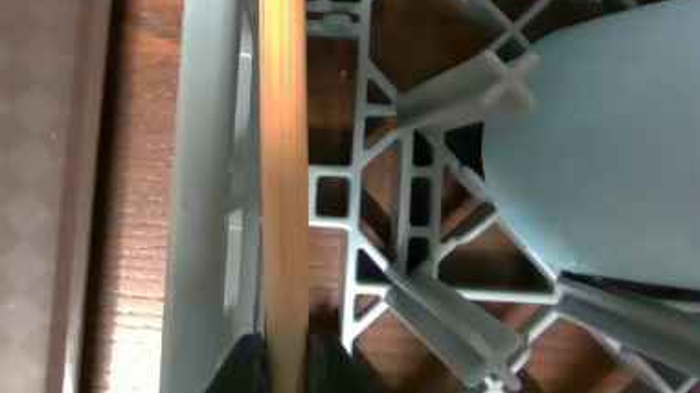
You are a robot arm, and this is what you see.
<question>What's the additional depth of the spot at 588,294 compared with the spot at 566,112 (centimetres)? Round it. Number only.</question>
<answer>4</answer>
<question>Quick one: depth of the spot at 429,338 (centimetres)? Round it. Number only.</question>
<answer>14</answer>
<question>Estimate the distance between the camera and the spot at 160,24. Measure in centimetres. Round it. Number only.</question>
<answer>19</answer>
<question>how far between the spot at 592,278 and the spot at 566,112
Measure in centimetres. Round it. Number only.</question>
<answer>7</answer>
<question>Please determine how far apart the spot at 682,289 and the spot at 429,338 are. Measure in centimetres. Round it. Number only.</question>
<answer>11</answer>
